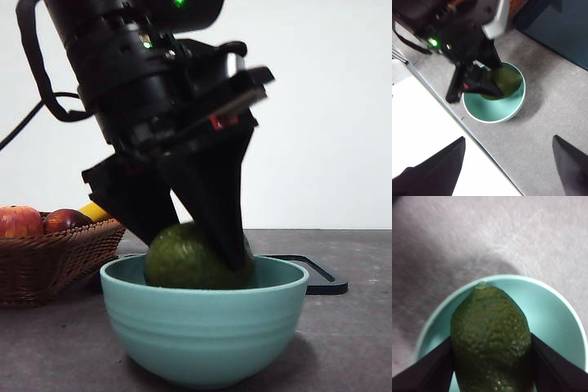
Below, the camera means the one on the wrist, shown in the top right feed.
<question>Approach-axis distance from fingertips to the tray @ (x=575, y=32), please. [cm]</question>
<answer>About 29.8 cm</answer>
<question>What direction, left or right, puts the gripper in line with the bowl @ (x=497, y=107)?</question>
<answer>Left</answer>
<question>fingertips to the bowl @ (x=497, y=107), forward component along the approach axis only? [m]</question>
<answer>About 0.232 m</answer>
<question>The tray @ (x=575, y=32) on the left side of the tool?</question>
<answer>No</answer>
